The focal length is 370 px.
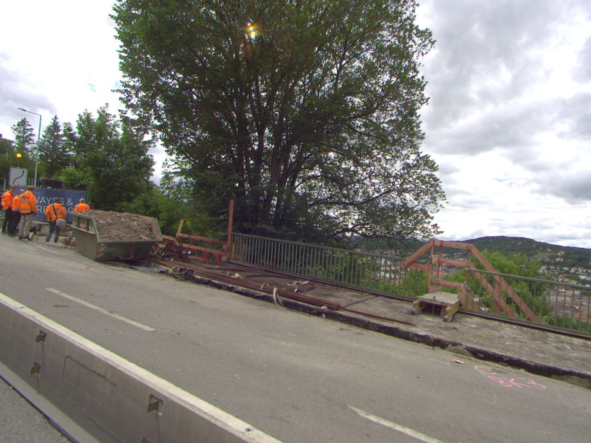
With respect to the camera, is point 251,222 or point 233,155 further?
point 251,222

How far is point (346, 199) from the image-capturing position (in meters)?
18.0

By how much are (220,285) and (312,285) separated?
248 centimetres

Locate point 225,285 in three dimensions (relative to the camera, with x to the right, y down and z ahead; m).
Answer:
(-1.76, 1.58, 9.56)

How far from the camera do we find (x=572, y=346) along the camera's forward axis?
6.80m

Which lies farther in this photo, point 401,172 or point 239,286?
point 401,172

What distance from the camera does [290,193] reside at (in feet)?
45.2

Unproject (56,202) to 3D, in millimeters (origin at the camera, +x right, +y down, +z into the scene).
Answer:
(-13561, -1019, 22036)

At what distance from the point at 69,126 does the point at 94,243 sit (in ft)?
61.7

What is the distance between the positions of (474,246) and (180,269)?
772 centimetres

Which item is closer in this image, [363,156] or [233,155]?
[233,155]

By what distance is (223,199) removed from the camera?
14.7 meters

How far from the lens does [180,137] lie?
19.0 meters

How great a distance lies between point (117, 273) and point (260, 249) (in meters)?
4.35

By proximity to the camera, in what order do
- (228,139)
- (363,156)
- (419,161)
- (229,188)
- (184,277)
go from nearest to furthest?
(184,277) < (229,188) < (228,139) < (419,161) < (363,156)

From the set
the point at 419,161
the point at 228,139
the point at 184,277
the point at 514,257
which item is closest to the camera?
the point at 184,277

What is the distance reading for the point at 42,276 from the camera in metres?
7.92

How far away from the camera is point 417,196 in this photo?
17.1m

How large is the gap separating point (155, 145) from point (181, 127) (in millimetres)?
2185

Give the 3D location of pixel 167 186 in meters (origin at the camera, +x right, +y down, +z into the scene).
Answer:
(-7.10, -1.87, 21.22)

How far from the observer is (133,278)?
9.21 metres

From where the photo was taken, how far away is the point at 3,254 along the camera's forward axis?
10226mm

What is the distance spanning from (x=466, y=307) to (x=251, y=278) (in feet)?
18.9
